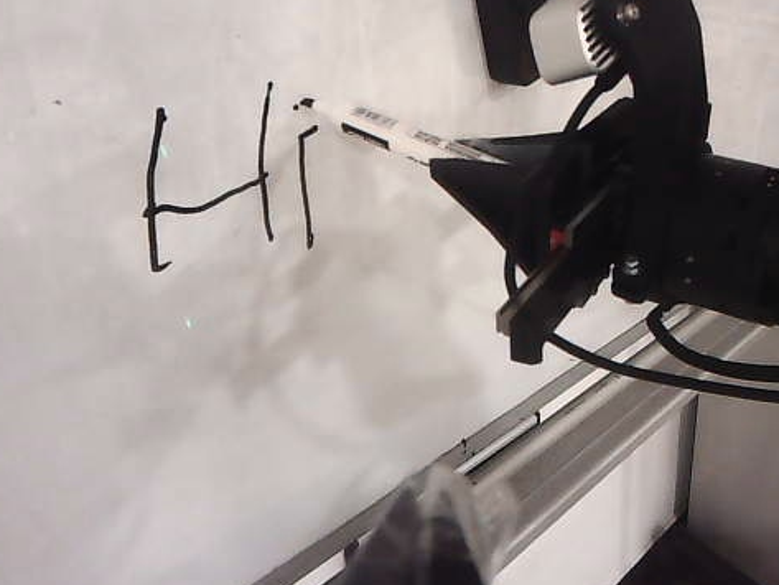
What's the straight-line gap from fingertip to the whiteboard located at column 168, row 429 in m? Format: JSON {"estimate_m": 0.314}
Robot, is the marker under 0.4 m from your finger tips? Format: JSON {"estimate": true}
